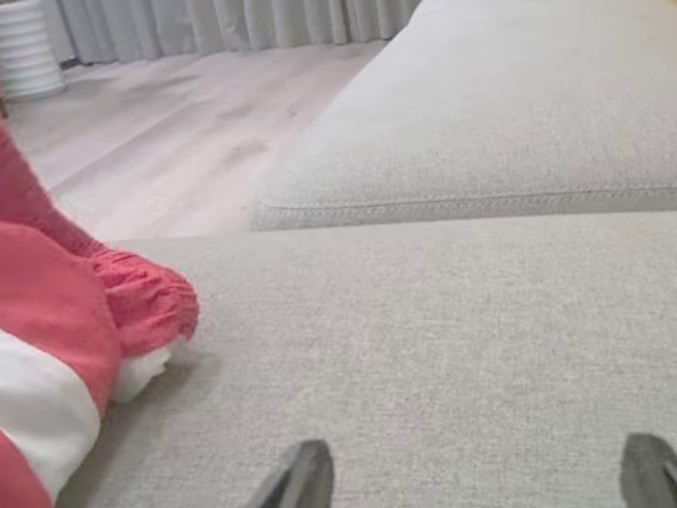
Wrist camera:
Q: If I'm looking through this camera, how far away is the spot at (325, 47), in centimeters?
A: Roughly 386.1 cm.
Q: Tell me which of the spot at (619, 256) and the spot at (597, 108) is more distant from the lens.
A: The spot at (597, 108) is farther.
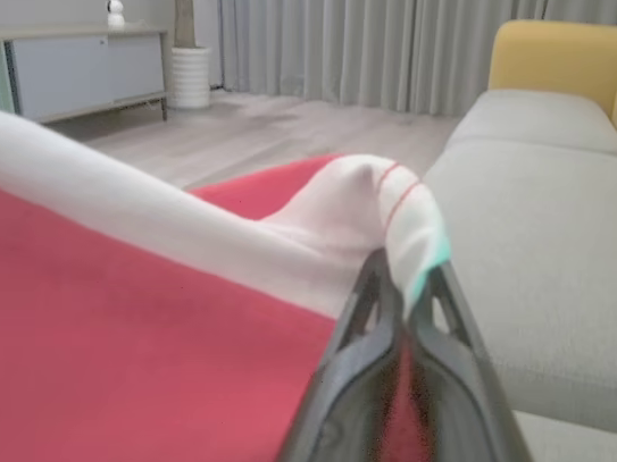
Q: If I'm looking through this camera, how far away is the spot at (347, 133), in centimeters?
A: Roughly 316.3 cm.
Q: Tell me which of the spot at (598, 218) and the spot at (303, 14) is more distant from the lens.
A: The spot at (303, 14) is farther.
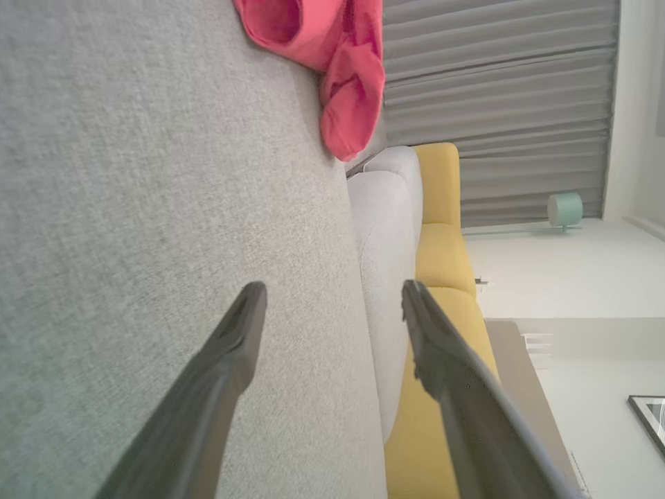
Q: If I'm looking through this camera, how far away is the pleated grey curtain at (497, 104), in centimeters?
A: Roughly 335.4 cm.
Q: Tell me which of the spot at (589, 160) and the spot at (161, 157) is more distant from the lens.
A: The spot at (589, 160) is farther.
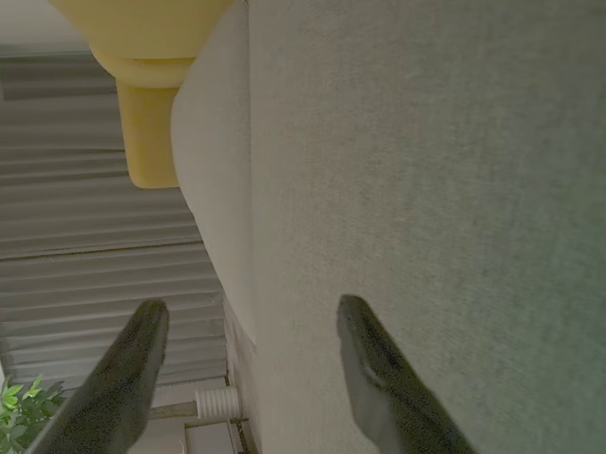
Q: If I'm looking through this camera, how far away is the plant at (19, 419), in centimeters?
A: Roughly 294.3 cm.
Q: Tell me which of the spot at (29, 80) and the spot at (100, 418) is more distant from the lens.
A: The spot at (29, 80) is farther.
